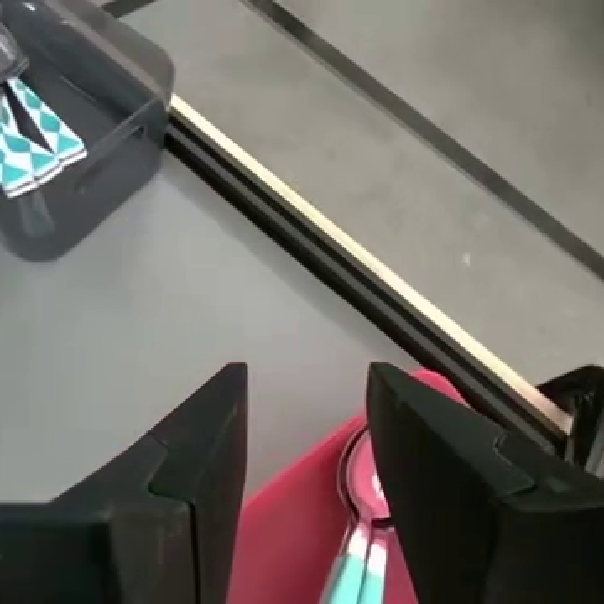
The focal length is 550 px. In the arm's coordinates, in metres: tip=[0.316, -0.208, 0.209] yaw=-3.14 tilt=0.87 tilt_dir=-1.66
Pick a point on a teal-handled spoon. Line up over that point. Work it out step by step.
Teal-handled spoon: at (354, 567)
Spot straight below the gripper: (245, 520)
Gap right in the image ≈ 0.051 m
Gap up in the image ≈ -0.024 m
Image right, in the arm's axes = (cos(yaw), sin(yaw)) = (cos(-3.14), sin(-3.14)) = (-1.000, -0.002)
Image up, in the arm's axes = (-sin(yaw), cos(yaw)) = (0.002, -1.000)
Move = gap right × image right + gap up × image up = 0.051 × (-1.000, -0.002) + (-0.024) × (0.002, -1.000) = (-0.051, 0.024) m
Target = tip + move = (0.316, -0.208) + (-0.051, 0.024) = (0.265, -0.184) m
Distance to move = √((-0.051)² + 0.024²) = 0.056 m
Lined up already (within 0.02 m)? 0.056 ≥ 0.02, so no
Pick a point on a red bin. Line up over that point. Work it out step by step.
Red bin: at (281, 529)
Spot straight below the gripper: (245, 520)
Gap right in the image ≈ 0.019 m
Gap up in the image ≈ -0.004 m
Image right, in the arm's axes = (cos(yaw), sin(yaw)) = (cos(-3.14), sin(-3.14)) = (-1.000, -0.002)
Image up, in the arm's axes = (-sin(yaw), cos(yaw)) = (0.002, -1.000)
Move = gap right × image right + gap up × image up = 0.019 × (-1.000, -0.002) + (-0.004) × (0.002, -1.000) = (-0.019, 0.004) m
Target = tip + move = (0.316, -0.208) + (-0.019, 0.004) = (0.297, -0.204) m
Distance to move = √((-0.019)² + 0.004²) = 0.019 m
Lined up already (within 0.02 m)? 0.019 < 0.02, so yes
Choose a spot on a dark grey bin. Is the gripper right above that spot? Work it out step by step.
Dark grey bin: at (96, 160)
Spot straight below the gripper: (245, 520)
Gap right in the image ≈ -0.092 m
Gap up in the image ≈ 0.169 m
Image right, in the arm's axes = (cos(yaw), sin(yaw)) = (cos(-3.14), sin(-3.14)) = (-1.000, -0.002)
Image up, in the arm's axes = (-sin(yaw), cos(yaw)) = (0.002, -1.000)
Move = gap right × image right + gap up × image up = -0.092 × (-1.000, -0.002) + 0.169 × (0.002, -1.000) = (0.092, -0.169) m
Target = tip + move = (0.316, -0.208) + (0.092, -0.169) = (0.408, -0.377) m
Distance to move = √(0.092² + (-0.169)²) = 0.192 m
Lined up (within 0.02 m)? 0.192 ≥ 0.02, so no
